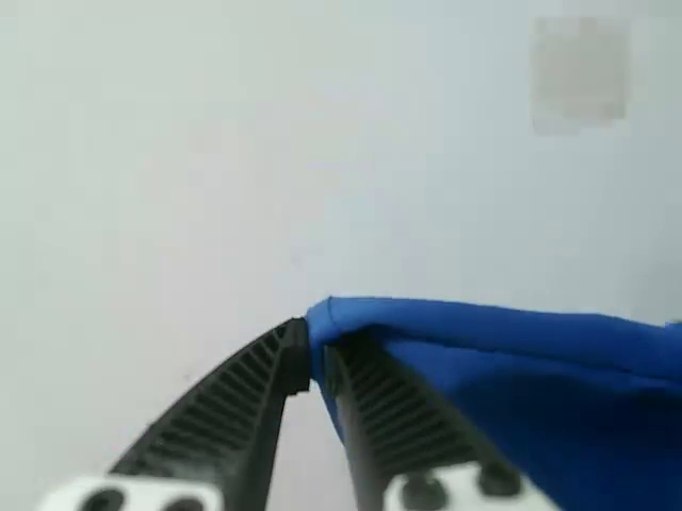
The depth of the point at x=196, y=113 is 12.9 inches.
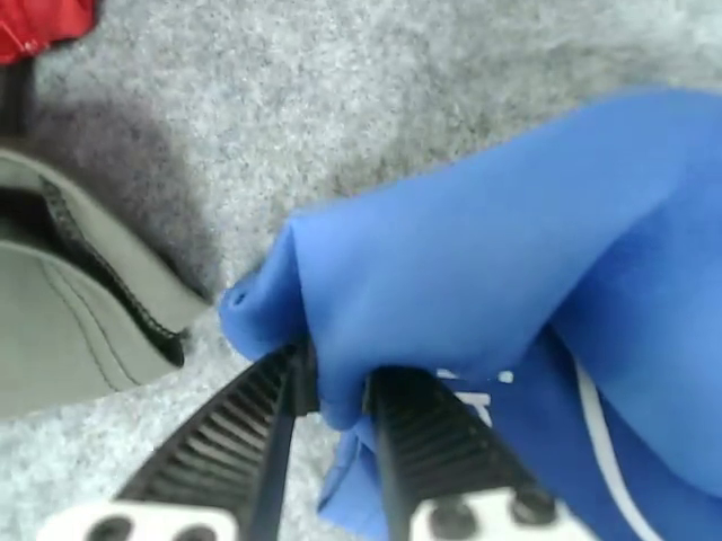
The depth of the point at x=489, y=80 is 5.4 inches.
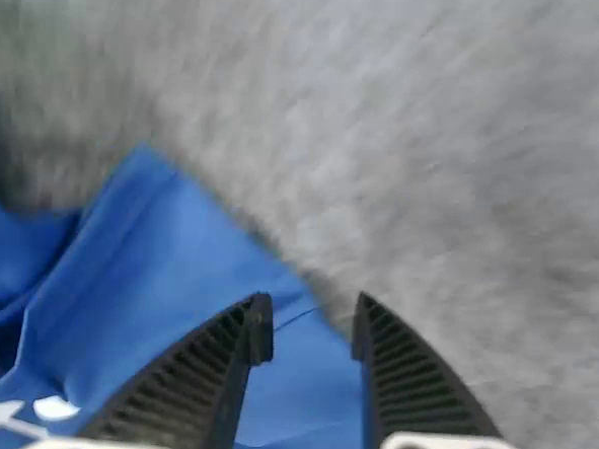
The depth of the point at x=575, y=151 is 8.0 inches.
